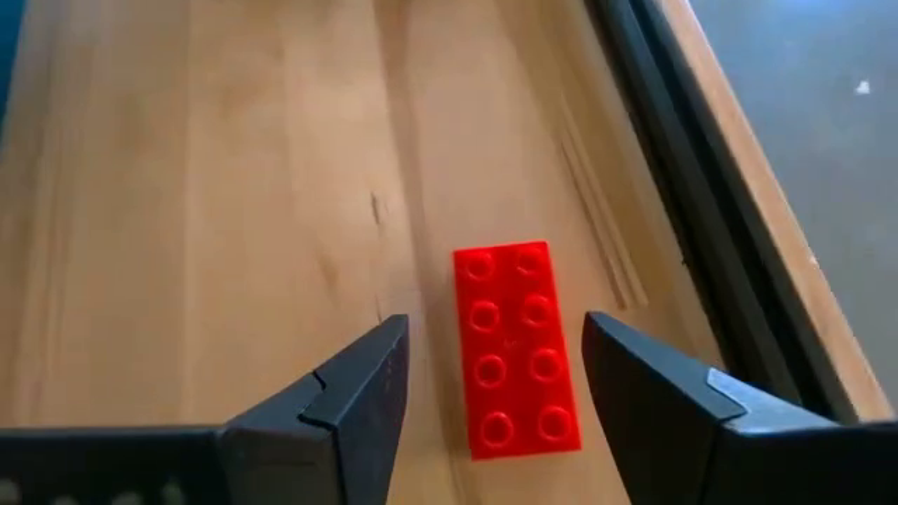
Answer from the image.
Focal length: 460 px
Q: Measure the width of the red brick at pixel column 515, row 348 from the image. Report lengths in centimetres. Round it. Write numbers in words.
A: Three centimetres.
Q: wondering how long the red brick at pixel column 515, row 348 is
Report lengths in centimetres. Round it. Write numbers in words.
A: Six centimetres.
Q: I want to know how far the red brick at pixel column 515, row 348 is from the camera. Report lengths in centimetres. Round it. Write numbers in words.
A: Fourteen centimetres.
